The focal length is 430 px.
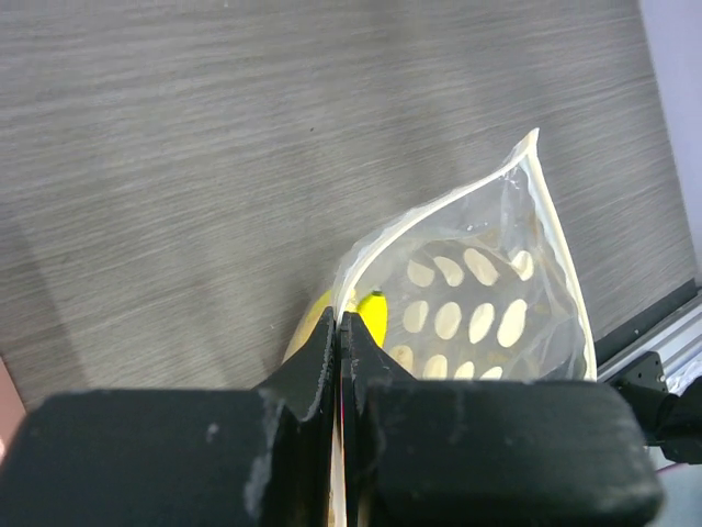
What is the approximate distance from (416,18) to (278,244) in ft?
0.892

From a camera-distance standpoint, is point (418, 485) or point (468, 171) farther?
point (468, 171)

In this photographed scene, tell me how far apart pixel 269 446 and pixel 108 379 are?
12.78 inches

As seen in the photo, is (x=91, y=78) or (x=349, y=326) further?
(x=91, y=78)

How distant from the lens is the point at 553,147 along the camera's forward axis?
1.669 ft

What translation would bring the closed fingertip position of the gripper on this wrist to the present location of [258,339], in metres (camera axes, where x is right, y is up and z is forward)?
(-0.073, -0.042, 0.202)

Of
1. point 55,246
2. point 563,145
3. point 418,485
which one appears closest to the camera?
point 418,485

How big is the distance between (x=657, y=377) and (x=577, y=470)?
0.676 metres

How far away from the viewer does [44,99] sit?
0.292 m

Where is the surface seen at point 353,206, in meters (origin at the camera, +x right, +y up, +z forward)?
(0.001, 0.053, 0.392)

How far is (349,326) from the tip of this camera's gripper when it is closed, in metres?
0.021

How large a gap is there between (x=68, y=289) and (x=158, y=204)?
8.5cm

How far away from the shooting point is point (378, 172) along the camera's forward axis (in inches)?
15.93

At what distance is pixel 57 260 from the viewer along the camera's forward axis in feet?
0.960

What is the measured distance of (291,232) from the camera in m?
0.366

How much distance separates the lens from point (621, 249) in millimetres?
559

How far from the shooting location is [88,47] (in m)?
0.304

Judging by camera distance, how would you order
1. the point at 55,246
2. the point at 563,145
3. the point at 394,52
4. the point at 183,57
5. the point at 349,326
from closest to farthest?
the point at 349,326, the point at 55,246, the point at 183,57, the point at 394,52, the point at 563,145

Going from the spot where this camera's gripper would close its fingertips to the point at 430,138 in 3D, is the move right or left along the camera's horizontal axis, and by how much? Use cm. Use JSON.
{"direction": "right", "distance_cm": 8.2}

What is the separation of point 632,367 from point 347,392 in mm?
598

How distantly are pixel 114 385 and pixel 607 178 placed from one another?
1.938ft

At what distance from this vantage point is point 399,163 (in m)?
0.415

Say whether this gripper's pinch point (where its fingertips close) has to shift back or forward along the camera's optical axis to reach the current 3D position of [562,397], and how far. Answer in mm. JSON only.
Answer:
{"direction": "back", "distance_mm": 115}

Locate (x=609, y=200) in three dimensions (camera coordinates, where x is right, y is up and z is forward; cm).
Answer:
(33.3, 8.5, 55.2)

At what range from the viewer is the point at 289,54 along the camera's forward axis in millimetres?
370

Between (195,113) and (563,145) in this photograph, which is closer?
(195,113)

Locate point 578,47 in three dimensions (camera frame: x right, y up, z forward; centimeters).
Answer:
(28.5, 27.5, 53.6)
